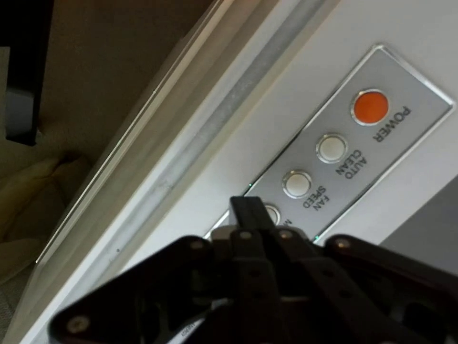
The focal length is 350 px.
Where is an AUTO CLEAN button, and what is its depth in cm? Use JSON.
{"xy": [332, 147], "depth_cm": 18.1}
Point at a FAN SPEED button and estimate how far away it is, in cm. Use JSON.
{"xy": [297, 184], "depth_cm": 18.9}
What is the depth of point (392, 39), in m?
0.163
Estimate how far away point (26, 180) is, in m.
0.917
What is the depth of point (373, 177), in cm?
18.1
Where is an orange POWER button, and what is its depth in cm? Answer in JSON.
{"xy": [371, 107], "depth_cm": 17.2}
